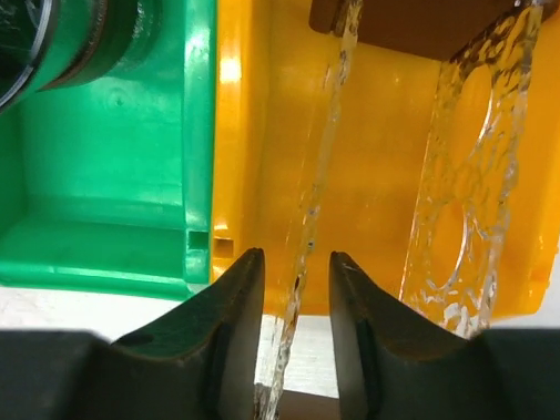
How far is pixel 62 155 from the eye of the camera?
226mm

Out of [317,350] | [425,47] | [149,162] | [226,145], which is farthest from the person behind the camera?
[317,350]

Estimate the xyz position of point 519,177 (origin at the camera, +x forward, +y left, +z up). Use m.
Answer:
(0.154, -0.088, 0.012)

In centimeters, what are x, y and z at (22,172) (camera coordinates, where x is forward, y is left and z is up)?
(22.7, 13.0, 1.9)

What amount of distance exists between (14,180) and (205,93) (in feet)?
0.451

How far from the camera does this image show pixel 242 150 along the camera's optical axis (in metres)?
0.140

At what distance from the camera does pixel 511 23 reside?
5.26 inches

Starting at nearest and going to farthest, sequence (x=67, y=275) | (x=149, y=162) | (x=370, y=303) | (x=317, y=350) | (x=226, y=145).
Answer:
(x=370, y=303)
(x=226, y=145)
(x=67, y=275)
(x=149, y=162)
(x=317, y=350)

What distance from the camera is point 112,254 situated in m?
0.211

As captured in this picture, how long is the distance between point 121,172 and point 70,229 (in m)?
0.039

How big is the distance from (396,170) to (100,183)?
15.2 centimetres

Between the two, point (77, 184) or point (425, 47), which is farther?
point (77, 184)

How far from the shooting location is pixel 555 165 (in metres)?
0.139

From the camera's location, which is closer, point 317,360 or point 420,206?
point 420,206

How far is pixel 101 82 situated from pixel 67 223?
0.075m

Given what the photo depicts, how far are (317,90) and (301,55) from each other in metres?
0.018

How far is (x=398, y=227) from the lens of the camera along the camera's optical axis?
226mm

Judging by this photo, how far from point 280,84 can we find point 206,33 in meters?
0.079

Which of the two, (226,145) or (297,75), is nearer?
(226,145)

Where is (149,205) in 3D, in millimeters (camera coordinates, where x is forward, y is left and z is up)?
(233, 68, 2)

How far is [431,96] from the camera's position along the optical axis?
8.03 inches

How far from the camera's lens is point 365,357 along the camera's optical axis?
64mm

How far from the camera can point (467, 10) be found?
0.469 ft
